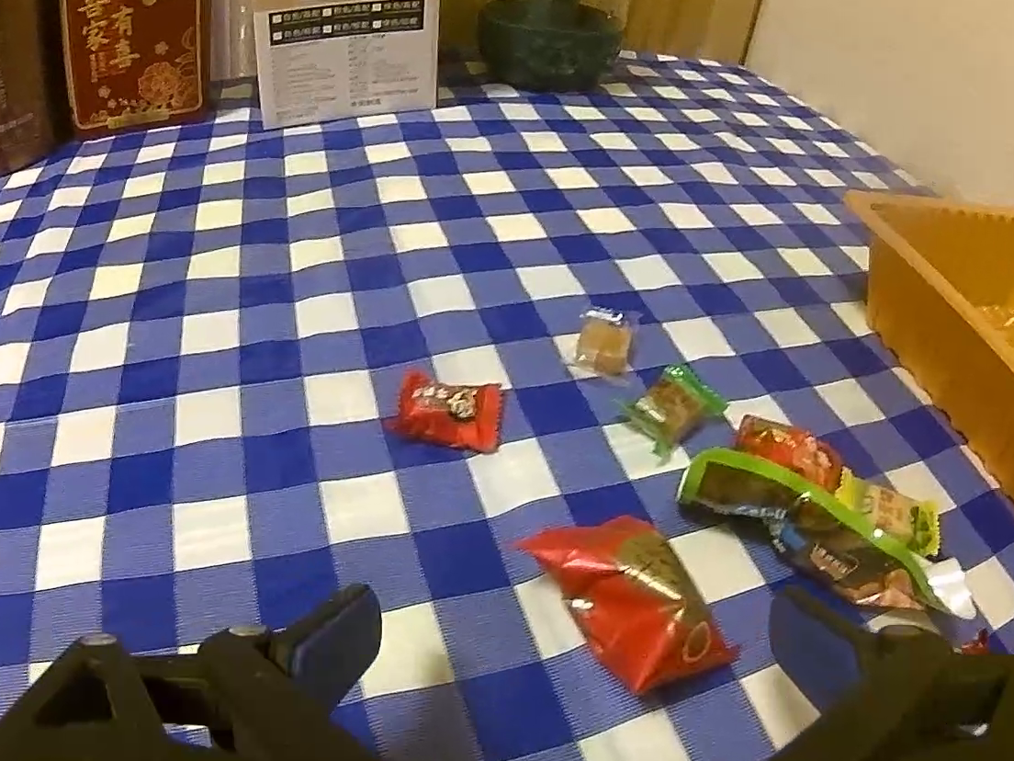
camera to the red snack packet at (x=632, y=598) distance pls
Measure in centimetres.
About 18.7 centimetres
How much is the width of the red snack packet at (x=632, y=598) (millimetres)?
About 36 millimetres
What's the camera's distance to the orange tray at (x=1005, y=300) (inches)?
About 15.9 inches
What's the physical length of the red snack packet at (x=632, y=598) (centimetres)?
About 5.4 centimetres
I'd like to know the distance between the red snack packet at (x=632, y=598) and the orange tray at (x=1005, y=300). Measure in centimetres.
About 38.4 centimetres
